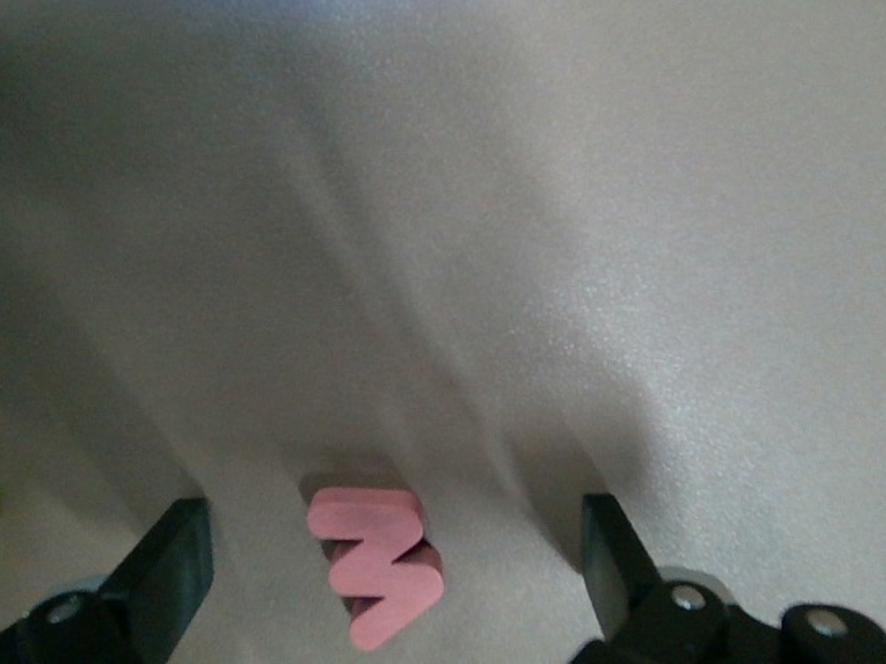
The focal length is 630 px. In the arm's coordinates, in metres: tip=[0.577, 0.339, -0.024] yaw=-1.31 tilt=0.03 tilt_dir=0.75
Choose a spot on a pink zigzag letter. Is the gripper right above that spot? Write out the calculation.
Pink zigzag letter: pixel (394, 578)
Spot straight below the gripper: (397, 504)
Gap right in the picture ≈ 0.001 m
Gap up in the picture ≈ -0.003 m
Picture right, in the arm's axes = (cos(yaw), sin(yaw)) = (cos(-1.31), sin(-1.31)) = (0.258, -0.966)
Picture up, in the arm's axes = (-sin(yaw), cos(yaw)) = (0.966, 0.258)
Move = gap right × picture right + gap up × picture up = 0.001 × (0.258, -0.966) + (-0.003) × (0.966, 0.258) = (-0.003, -0.002) m
New position = tip + move = (0.577, 0.339) + (-0.003, -0.002) = (0.574, 0.337) m
Distance to move = √((-0.003)² + (-0.002)²) = 0.004 m
Lined up (within 0.02 m)? 0.004 < 0.02, so yes
